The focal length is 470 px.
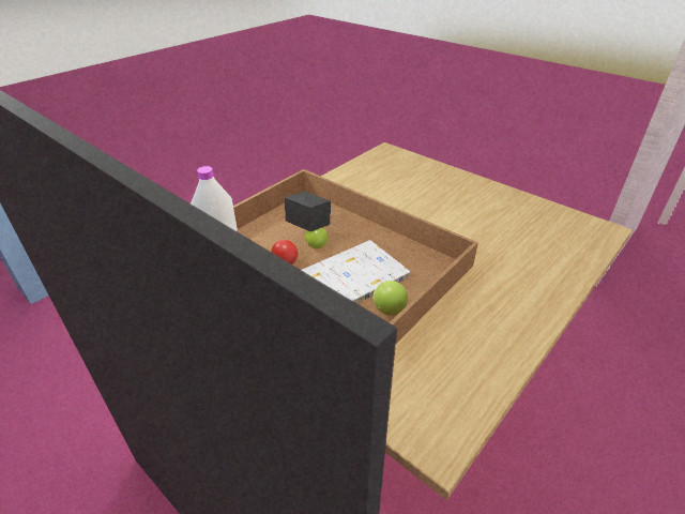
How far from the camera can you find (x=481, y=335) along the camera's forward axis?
3.391ft

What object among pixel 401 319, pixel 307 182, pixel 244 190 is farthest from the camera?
pixel 244 190

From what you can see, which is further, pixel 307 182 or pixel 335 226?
pixel 307 182

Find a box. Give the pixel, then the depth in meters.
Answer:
(307,211), 1.200 meters

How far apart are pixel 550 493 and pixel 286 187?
3.976 feet

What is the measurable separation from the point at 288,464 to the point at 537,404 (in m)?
1.425

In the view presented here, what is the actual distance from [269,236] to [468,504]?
97.6cm

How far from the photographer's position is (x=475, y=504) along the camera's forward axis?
54.83 inches

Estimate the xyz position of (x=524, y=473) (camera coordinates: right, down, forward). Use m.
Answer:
(0.564, 0.670, 1.465)

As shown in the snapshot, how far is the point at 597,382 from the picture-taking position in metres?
1.731

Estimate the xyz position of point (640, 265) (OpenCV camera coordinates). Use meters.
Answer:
(1.423, 0.038, 2.263)

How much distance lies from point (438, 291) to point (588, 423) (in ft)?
3.048

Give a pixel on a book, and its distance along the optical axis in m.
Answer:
(359, 271), 1.174 m

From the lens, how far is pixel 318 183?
1.454m

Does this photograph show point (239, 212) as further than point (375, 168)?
No

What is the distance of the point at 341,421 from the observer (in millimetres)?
350

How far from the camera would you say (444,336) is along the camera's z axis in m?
1.032

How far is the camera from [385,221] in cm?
134.0

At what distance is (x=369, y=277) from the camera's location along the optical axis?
115.5 centimetres
